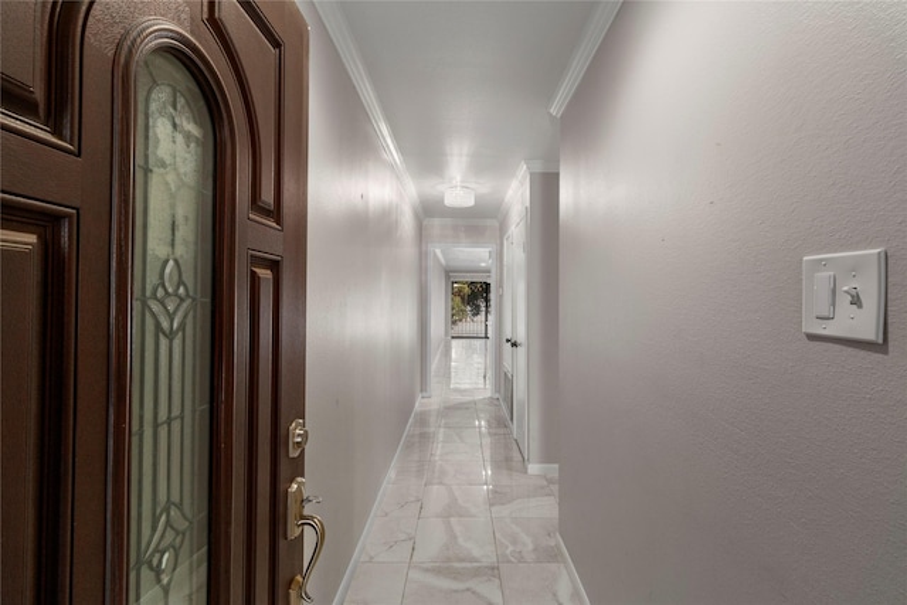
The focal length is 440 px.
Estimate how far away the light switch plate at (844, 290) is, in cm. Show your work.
Edge pixels: (847, 251), (847, 341)
True size ≈ 13.5 cm
Size in pixels = 341 − 251 = 90 px
Depth = focal length × true size / size in pixels = 440 × 13.5 / 90 = 66.0 cm
